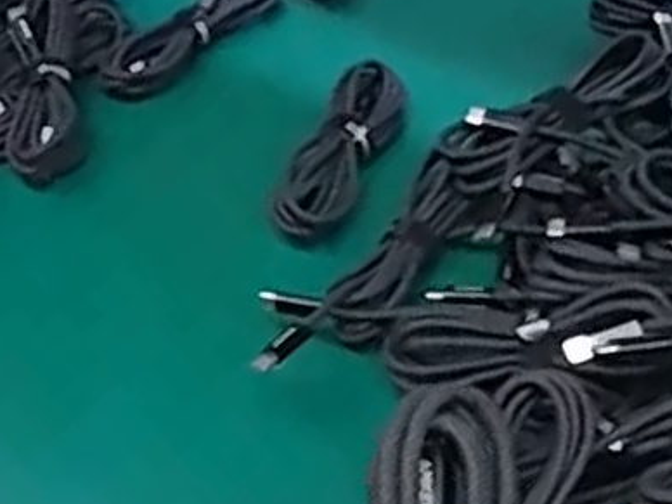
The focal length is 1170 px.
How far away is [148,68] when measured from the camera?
0.60m

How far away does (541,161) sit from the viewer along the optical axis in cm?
50.2

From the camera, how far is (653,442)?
1.280ft

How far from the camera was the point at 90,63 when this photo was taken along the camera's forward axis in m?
0.61

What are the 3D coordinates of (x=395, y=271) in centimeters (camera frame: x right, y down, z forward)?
(2.5, 0.8, 48.5)

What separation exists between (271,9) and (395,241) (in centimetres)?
19.4

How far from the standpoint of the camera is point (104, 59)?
61.1cm

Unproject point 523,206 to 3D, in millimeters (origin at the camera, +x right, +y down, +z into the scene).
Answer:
(82, -20, 510)

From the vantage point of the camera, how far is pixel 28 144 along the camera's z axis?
1.831 ft

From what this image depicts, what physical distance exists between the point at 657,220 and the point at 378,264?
0.12 m

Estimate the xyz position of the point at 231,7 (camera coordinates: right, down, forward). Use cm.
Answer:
(-5.7, -13.2, 62.6)

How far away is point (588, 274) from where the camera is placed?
43.5 cm

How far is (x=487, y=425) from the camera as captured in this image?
25.4cm

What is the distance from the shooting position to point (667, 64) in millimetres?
527
